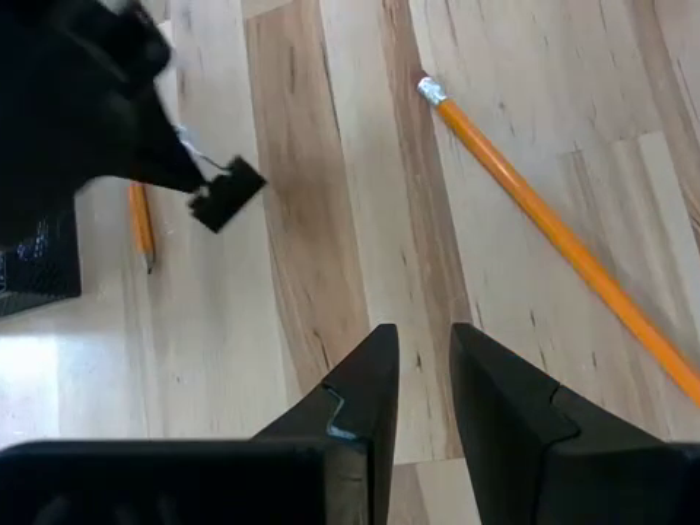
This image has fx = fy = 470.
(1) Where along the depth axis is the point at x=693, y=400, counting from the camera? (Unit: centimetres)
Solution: 15.8
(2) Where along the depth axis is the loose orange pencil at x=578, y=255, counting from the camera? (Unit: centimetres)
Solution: 17.8
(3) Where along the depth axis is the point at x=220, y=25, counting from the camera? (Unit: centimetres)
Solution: 26.1
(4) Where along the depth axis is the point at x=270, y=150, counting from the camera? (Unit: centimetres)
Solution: 23.9
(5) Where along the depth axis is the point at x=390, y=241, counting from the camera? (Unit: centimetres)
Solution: 21.0
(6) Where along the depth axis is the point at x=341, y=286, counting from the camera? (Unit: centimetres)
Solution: 21.5
